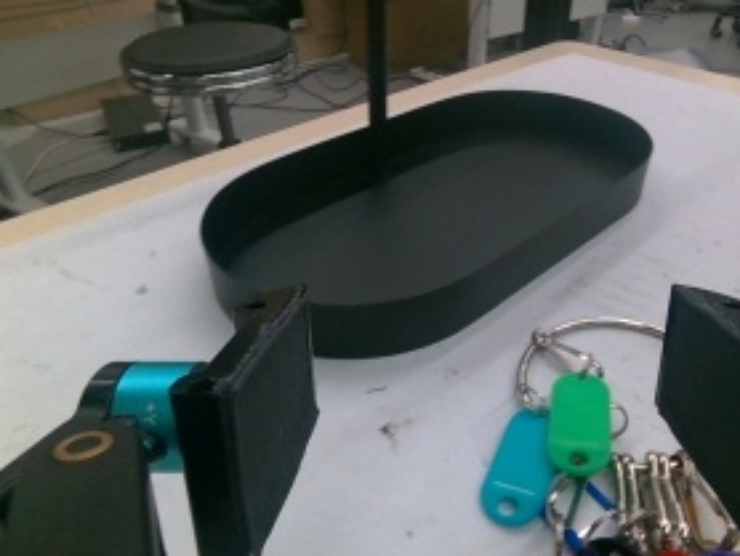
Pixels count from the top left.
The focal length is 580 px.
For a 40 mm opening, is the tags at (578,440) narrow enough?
Yes

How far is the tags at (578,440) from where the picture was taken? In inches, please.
7.9 in

